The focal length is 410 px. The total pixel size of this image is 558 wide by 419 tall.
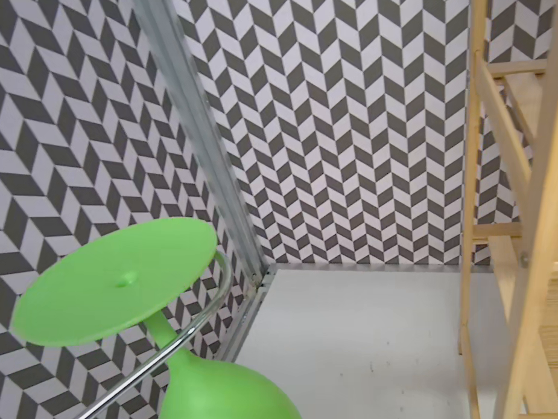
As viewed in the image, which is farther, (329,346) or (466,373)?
(329,346)

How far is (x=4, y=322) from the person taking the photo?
1.291ft

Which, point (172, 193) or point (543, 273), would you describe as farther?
point (172, 193)

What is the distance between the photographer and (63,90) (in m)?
0.468

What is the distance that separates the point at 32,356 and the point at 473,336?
0.465 m

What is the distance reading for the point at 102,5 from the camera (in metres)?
0.520

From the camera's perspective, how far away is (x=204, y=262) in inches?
7.86

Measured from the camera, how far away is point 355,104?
52.5 centimetres

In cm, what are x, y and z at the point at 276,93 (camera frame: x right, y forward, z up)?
(0.5, 55.9, 13.2)

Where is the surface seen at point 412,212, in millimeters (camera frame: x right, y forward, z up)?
(195, 571, -3)

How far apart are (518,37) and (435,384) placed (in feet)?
1.244

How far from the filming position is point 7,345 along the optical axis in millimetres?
394

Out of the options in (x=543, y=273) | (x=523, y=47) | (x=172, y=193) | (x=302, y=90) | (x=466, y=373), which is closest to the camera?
(x=543, y=273)

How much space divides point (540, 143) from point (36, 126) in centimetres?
43.0

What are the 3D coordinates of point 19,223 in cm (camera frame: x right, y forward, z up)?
(-21.8, 41.5, -1.8)

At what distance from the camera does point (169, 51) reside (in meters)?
0.566

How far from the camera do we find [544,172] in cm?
12.9

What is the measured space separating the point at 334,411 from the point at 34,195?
351 mm

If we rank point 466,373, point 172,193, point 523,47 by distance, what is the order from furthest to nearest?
point 172,193
point 523,47
point 466,373

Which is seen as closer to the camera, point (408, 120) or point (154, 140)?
point (408, 120)

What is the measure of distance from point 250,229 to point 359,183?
8.23 inches

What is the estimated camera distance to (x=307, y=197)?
2.051 ft

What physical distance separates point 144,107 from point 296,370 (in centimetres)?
35.1
